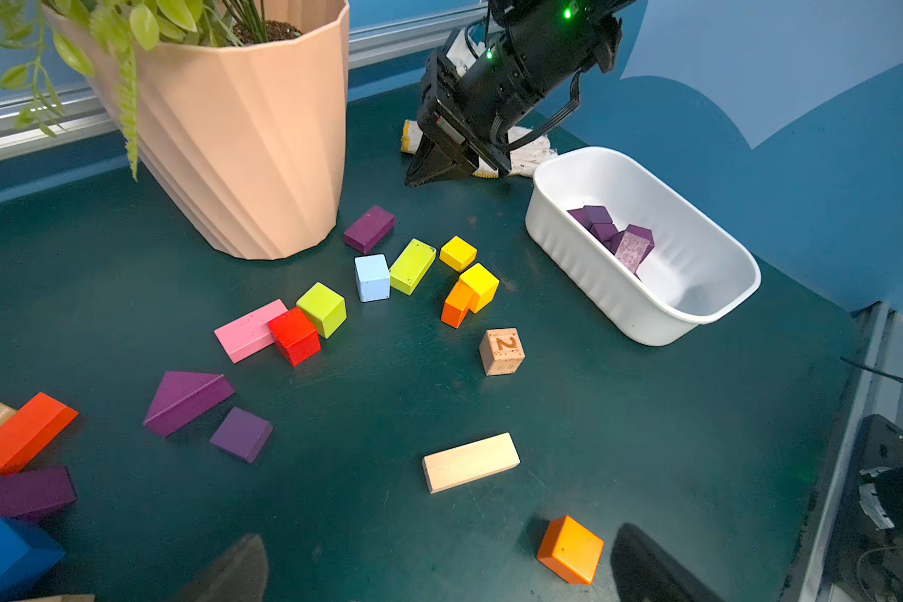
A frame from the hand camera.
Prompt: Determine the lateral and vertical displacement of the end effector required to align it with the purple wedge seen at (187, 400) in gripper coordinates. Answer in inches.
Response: Left 7.1 inches; down 2.5 inches

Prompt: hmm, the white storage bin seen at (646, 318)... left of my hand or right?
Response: Right

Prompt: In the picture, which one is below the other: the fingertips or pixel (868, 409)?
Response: The fingertips

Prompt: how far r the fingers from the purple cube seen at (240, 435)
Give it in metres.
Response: 0.215 metres

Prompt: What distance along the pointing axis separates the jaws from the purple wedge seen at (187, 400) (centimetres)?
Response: 14.5 centimetres

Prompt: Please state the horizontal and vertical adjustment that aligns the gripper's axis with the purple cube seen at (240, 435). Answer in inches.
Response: Left 5.6 inches; down 3.4 inches

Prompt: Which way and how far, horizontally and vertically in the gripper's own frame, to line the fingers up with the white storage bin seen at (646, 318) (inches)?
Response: Right 8.1 inches; down 2.0 inches

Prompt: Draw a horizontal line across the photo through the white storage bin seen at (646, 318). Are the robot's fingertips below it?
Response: Yes

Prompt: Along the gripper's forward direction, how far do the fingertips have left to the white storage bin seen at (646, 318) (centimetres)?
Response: 25.1 centimetres

